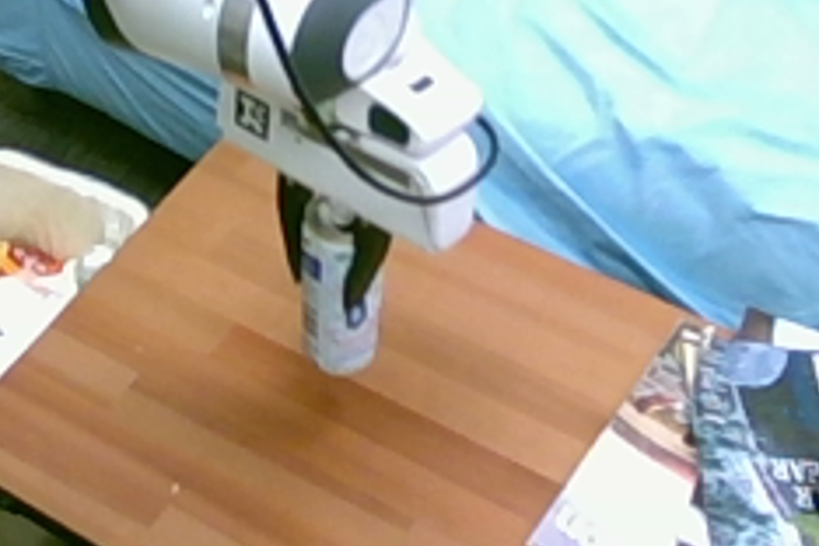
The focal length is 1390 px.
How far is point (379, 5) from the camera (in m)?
0.760
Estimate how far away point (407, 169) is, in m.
0.879
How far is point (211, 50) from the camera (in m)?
0.773
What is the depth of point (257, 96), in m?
0.955
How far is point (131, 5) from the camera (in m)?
0.783
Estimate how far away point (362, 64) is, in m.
0.770
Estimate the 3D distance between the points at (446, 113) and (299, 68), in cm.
14.0
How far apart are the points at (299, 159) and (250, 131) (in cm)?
4.6
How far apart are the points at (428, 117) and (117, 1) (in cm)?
20.2
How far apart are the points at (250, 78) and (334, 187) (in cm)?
18.0
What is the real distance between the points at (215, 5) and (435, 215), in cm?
21.1
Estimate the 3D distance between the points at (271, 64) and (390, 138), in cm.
13.0
